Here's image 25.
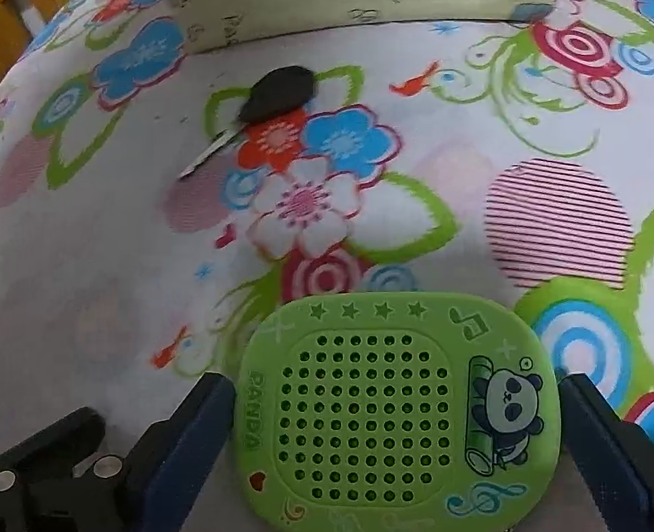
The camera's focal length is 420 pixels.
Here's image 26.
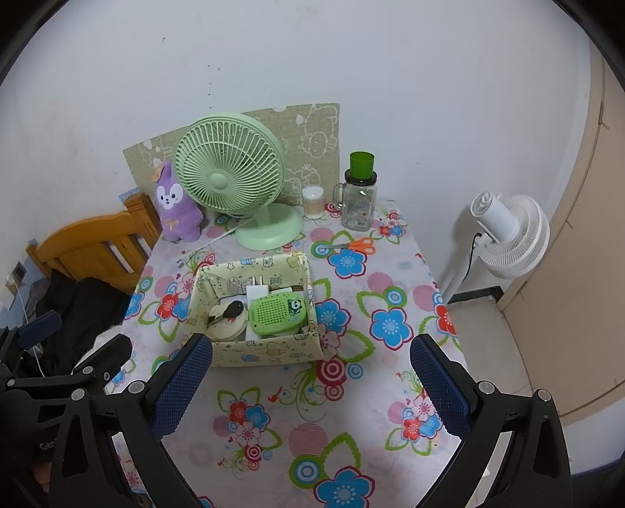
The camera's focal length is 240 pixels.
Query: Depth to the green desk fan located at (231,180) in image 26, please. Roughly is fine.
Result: about 37 cm
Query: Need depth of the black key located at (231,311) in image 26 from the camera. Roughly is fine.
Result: about 38 cm
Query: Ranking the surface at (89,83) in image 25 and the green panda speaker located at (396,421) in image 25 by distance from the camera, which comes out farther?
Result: the surface at (89,83) in image 25
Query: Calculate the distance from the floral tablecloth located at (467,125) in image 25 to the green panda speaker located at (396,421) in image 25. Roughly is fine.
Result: about 12 cm
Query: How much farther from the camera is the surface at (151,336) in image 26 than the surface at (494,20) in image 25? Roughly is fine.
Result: 22 cm
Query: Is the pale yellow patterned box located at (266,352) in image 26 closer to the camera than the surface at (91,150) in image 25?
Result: no
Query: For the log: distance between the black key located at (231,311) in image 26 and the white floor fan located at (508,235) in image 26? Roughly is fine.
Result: about 76 cm
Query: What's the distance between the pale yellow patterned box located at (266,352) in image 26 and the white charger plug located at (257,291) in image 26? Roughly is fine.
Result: about 12 cm
